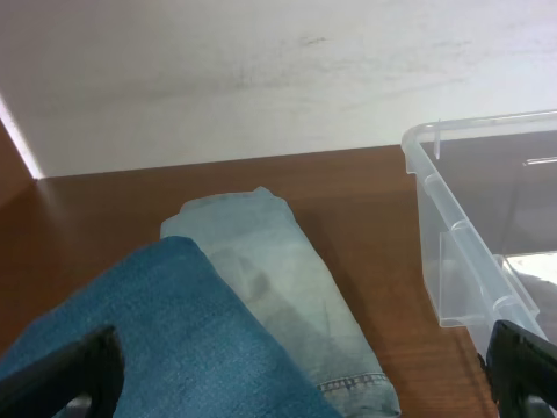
> How far does the denim seen at (168, 337) sit from the tub wall seen at (458, 244)? No need to be exact.
roughly 16 centimetres
> How much farther away does the spot at pixel (247, 17) sit than the tub wall seen at (458, 244)? No need to be exact.
roughly 36 centimetres
> Depth of the spot at pixel (171, 107) from the viewer? No need to be exact.
roughly 62 centimetres
> I need to know: is the denim seen at (168, 337) over 46 centimetres from the camera? Answer yes or no.
no
